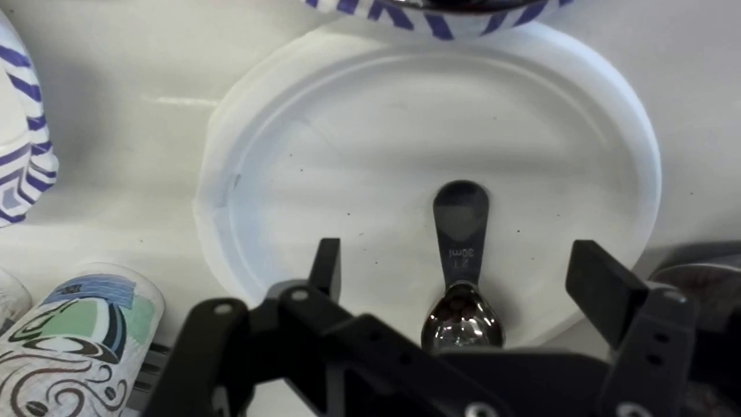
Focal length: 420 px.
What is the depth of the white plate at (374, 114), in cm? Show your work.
Physical size ≈ 21.5 cm
Edge pixels: (203, 165), (659, 193)
Size in the image = √((659 - 203)² + (193 - 165)²) = 457 px
Distance from the camera = focal length × physical size / size in the image = 420 × 21.5 / 457 = 19.8 cm
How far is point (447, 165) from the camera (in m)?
0.209
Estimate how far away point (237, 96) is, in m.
0.187
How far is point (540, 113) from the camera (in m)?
0.191
